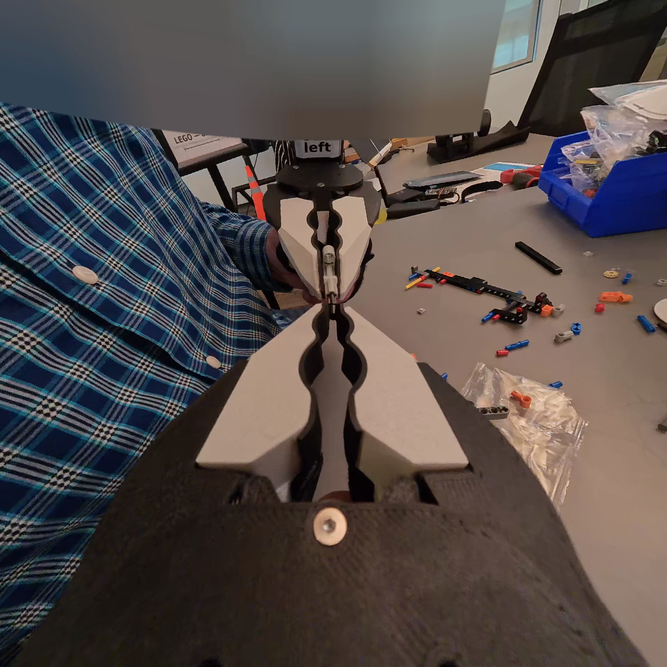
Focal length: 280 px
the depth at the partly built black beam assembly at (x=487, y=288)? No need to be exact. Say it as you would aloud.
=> thirty-seven centimetres
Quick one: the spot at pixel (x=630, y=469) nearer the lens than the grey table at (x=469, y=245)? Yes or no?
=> yes
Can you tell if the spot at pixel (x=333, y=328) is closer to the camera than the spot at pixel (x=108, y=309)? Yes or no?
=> no
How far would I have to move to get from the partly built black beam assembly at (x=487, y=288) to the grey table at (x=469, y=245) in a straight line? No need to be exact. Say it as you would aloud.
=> fifteen centimetres
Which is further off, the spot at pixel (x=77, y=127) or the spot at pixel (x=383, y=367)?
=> the spot at pixel (x=77, y=127)
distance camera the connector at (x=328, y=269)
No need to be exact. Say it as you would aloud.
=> sixteen centimetres
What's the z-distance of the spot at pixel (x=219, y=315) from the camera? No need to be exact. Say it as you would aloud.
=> twenty-five centimetres
